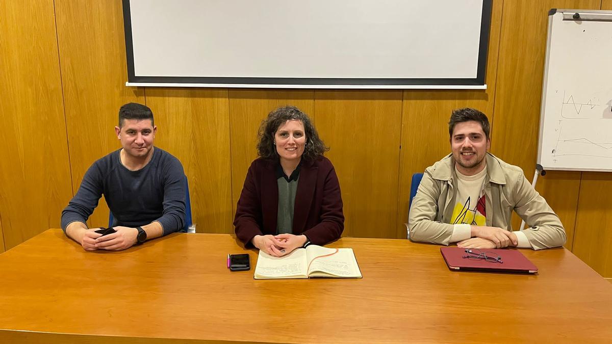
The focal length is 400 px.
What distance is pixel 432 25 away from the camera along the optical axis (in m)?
2.66

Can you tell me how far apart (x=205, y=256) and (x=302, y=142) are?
0.74 meters

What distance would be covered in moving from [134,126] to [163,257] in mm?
723

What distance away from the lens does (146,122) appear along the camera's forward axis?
2.03m

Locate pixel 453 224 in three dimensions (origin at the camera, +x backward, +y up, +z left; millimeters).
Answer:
(-1934, -252, -706)

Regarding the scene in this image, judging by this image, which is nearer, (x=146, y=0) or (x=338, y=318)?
(x=338, y=318)

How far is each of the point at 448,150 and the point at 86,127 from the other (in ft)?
8.51

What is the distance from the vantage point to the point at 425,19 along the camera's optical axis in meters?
2.66

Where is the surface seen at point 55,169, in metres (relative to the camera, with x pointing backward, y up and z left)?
(-3.00, 0.02, 1.87)

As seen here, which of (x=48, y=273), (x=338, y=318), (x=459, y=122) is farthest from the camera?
(x=459, y=122)

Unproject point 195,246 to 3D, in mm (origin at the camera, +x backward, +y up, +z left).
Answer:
(-1749, -323, 479)

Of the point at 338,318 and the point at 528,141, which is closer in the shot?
the point at 338,318

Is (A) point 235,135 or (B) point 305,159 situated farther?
(A) point 235,135

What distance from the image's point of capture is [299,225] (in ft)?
6.73

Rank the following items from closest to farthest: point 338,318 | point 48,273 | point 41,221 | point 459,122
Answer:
1. point 338,318
2. point 48,273
3. point 459,122
4. point 41,221

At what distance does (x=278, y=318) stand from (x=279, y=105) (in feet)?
6.02

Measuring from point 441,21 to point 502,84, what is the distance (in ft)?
1.96

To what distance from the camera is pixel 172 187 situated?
6.78 feet

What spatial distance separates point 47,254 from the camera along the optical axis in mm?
1657

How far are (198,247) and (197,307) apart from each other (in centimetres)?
48

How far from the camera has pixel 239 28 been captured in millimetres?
2719

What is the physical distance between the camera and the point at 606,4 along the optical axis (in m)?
2.63

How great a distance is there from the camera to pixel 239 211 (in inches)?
79.2
